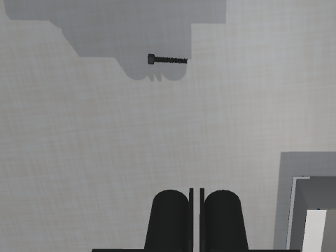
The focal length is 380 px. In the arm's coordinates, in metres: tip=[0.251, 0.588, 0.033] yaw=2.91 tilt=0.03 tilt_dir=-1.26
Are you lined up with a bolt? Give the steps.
Bolt: pixel (164, 59)
Spot straight below the gripper: (199, 128)
Error right in the picture ≈ -0.018 m
Error up in the picture ≈ 0.038 m
Picture right, in the arm's axes = (cos(yaw), sin(yaw)) = (cos(2.91), sin(2.91)) = (-0.973, 0.230)
Picture up, in the arm's axes = (-sin(yaw), cos(yaw)) = (-0.230, -0.973)
Move = error right × picture right + error up × picture up = -0.018 × (-0.973, 0.230) + 0.038 × (-0.230, -0.973) = (0.009, -0.041) m
Goal = tip + move = (0.251, 0.588) + (0.009, -0.041) = (0.260, 0.547) m
Length of the move = √(0.009² + (-0.041)²) = 0.042 m
Lined up (within 0.02 m)? 0.042 ≥ 0.02, so no
